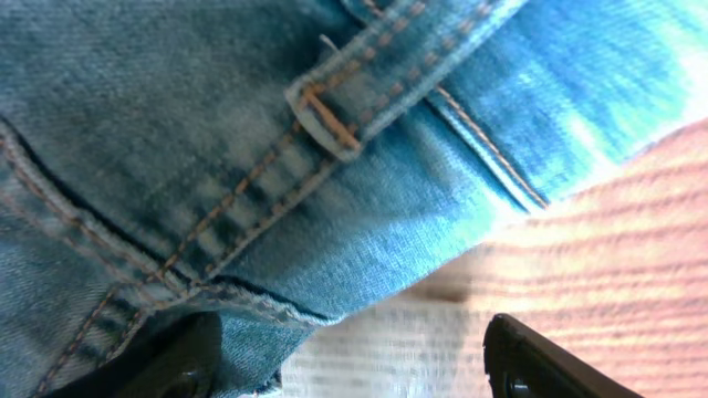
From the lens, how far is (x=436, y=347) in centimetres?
10.9

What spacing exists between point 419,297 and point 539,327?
40 millimetres

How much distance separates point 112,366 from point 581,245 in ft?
0.395

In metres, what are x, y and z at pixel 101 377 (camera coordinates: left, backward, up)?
(0.041, -0.058, -0.029)

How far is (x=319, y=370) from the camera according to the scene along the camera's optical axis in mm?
107

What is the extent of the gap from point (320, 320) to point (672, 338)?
11.6cm

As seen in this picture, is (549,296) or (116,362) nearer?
(116,362)

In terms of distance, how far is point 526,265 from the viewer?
4.21 inches

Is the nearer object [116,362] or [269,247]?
[116,362]

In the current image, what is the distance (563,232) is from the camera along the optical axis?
10.6cm

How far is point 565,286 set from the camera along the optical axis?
0.110 metres

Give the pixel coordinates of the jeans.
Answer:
(222, 132)

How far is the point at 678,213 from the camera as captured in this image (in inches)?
4.28

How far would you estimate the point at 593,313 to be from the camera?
11.2cm

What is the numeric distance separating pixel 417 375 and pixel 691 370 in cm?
9.4

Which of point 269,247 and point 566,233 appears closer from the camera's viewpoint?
point 269,247

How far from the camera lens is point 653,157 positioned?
10.3 cm

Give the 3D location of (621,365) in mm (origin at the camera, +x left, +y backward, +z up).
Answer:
(-87, -116, -54)
